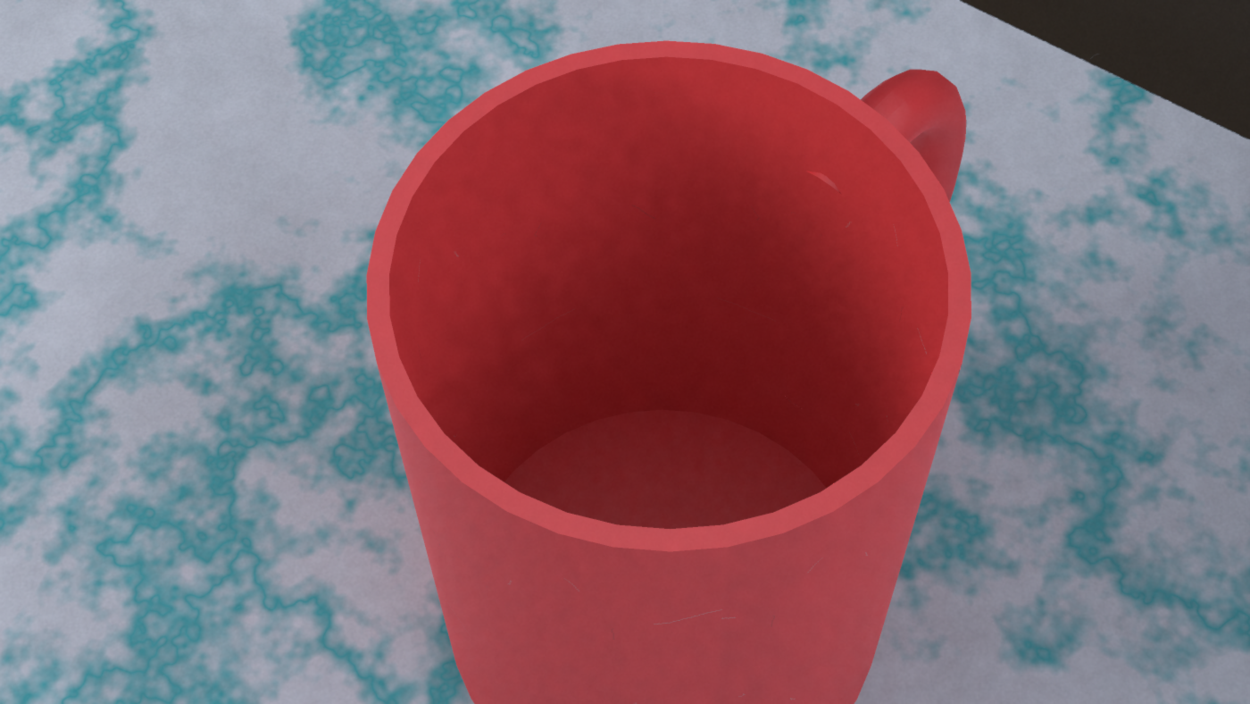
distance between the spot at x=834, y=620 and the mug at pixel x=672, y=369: 9 centimetres.
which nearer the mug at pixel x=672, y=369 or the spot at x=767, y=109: The spot at x=767, y=109.
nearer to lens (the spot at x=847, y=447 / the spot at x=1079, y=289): The spot at x=847, y=447.
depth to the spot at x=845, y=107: 25 centimetres.
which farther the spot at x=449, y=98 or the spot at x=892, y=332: The spot at x=449, y=98.
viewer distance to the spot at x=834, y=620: 26 centimetres.
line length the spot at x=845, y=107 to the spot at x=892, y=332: 4 centimetres.
